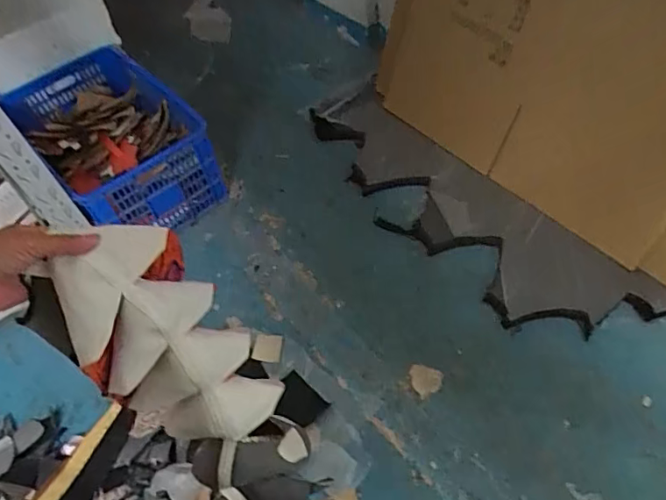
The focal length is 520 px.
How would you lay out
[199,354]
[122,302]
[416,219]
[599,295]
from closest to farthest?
1. [122,302]
2. [199,354]
3. [599,295]
4. [416,219]

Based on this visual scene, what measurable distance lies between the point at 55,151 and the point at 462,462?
137.0 centimetres

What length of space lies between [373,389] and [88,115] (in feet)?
3.79

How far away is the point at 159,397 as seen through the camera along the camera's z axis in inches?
22.85

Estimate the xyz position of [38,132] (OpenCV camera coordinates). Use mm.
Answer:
(-831, -334, 1520)

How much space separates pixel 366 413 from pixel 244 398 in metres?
0.68

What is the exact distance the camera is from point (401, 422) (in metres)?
1.22

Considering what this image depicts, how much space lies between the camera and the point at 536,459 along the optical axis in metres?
1.15

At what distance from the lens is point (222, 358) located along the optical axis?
23.50 inches

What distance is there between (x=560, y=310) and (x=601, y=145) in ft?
1.54

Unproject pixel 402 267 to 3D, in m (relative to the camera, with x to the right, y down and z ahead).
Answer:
(0.203, 0.050, 1.497)

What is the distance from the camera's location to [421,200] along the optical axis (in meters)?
1.64

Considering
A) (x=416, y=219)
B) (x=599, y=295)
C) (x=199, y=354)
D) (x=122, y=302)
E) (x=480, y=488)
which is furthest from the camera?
(x=416, y=219)

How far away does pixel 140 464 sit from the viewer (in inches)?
47.68

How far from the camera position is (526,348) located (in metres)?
1.30

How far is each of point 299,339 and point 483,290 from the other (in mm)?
515

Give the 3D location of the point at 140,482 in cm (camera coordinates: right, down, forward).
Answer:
(-42.8, 51.8, 118.6)

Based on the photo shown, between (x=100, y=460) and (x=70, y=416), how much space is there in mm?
140

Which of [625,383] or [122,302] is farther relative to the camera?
[625,383]

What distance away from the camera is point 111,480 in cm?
121.6

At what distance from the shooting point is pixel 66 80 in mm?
1593

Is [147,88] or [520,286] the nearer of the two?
[520,286]

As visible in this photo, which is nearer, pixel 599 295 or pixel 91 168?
pixel 599 295
